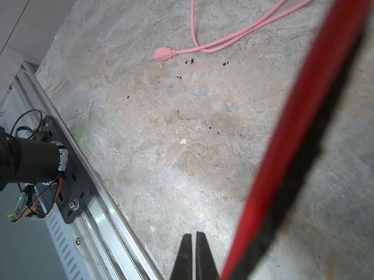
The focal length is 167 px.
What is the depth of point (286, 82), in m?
0.175
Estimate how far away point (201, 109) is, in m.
0.209
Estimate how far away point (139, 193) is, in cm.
22.9
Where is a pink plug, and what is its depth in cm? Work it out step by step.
Location: (162, 54)
Edge pixels: (153, 56), (175, 50)
Apparent size = √((175 - 153)² + (56 - 50)²) = 23 px
Real size ≈ 3.4 cm
Depth = focal length × real size / apparent size = 167 × 3.4 / 23 = 24.7 cm
